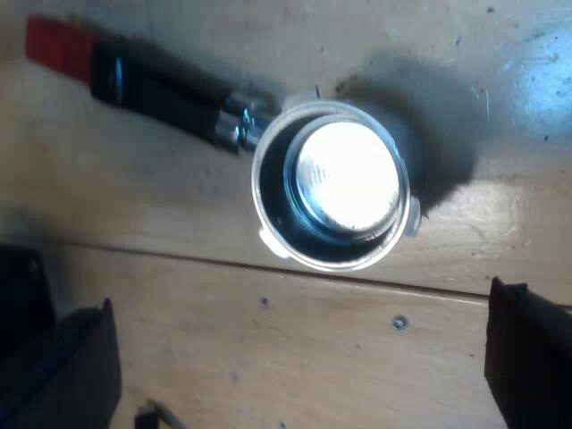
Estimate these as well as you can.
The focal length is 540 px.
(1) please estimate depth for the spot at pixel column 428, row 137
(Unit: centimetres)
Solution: 20.6 cm
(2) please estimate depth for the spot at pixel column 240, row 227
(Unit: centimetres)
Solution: 26.6 cm
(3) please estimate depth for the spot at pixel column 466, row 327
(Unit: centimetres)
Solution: 21.8 cm
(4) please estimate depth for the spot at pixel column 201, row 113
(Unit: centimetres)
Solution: 23.0 cm
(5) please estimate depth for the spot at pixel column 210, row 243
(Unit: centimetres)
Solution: 27.9 cm
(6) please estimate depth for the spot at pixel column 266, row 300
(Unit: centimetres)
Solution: 26.9 cm
